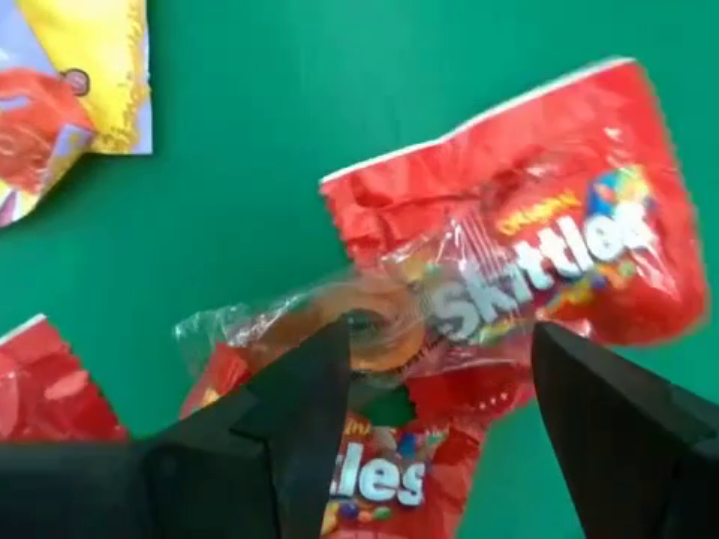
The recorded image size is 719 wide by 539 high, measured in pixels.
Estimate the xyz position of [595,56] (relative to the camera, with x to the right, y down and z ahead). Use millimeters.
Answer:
(61, -55, 121)

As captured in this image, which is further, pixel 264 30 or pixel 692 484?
pixel 264 30

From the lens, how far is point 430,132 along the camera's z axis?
11.8 cm

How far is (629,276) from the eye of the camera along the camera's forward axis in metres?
0.114

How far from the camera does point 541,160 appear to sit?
0.114 m

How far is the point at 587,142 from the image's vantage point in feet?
0.376

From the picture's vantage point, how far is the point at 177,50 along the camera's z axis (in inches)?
4.41

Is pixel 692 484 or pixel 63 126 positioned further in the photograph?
pixel 63 126

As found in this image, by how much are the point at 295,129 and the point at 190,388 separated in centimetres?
6.5

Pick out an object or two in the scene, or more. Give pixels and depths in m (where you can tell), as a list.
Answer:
- clear-wrapped sweet (394,349)
- yellow packet (27,98): 0.101 m

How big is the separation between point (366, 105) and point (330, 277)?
4.2cm

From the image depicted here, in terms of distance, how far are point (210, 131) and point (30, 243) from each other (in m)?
0.046

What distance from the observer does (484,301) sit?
112 mm

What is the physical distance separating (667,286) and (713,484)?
7.7 centimetres

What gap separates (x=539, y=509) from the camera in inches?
5.01

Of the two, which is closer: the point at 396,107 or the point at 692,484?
the point at 692,484

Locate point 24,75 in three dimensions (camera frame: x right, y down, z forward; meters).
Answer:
(-0.066, -0.038, 0.100)

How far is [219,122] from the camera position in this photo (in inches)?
4.48
